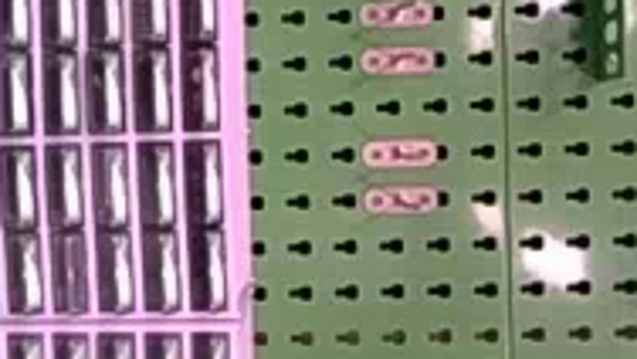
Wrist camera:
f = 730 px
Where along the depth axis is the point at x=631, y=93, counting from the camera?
Approximately 30.9 inches.
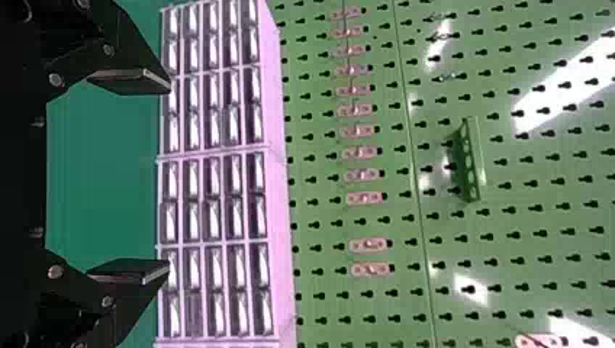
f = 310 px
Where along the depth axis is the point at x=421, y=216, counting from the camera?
Approximately 25.6 inches.
